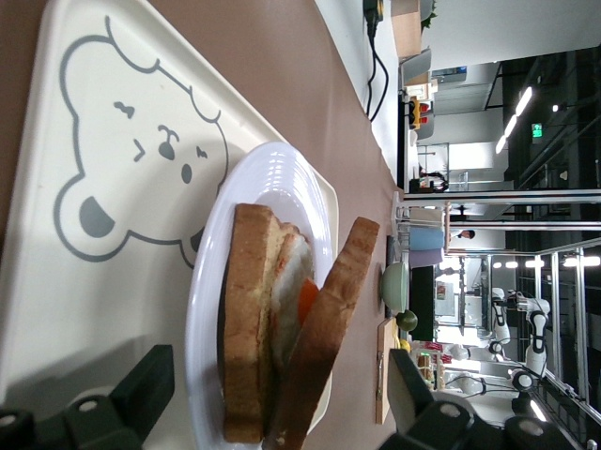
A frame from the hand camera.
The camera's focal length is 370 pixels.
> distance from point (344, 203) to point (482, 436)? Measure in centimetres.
47.6 cm.
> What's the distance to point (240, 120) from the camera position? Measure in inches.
9.9 in.
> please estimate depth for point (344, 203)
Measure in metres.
0.566 m.
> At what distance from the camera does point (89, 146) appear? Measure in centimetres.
14.3 cm.
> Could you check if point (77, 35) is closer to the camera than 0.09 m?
No.
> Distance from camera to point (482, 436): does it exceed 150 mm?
No.
